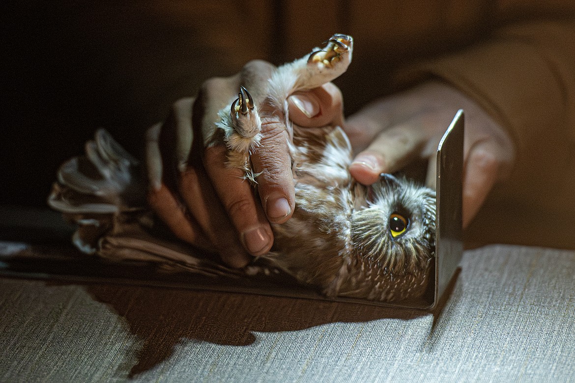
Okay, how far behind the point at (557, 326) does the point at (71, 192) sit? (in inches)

That's about 3.0 inches.

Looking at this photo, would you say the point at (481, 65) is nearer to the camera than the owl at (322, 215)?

no

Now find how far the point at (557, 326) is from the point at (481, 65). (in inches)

~8.7 inches

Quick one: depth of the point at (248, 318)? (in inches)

The depth is 15.2 inches.

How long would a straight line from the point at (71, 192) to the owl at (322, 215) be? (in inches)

They're about 6.2 inches apart.

